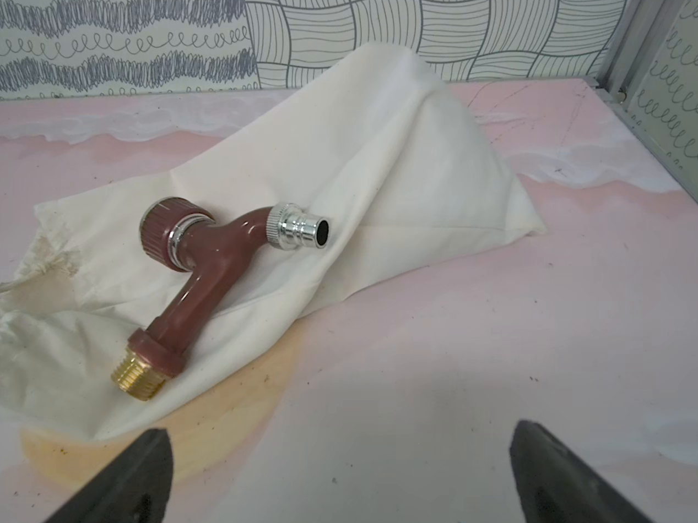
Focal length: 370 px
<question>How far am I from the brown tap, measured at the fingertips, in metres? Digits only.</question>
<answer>0.146</answer>
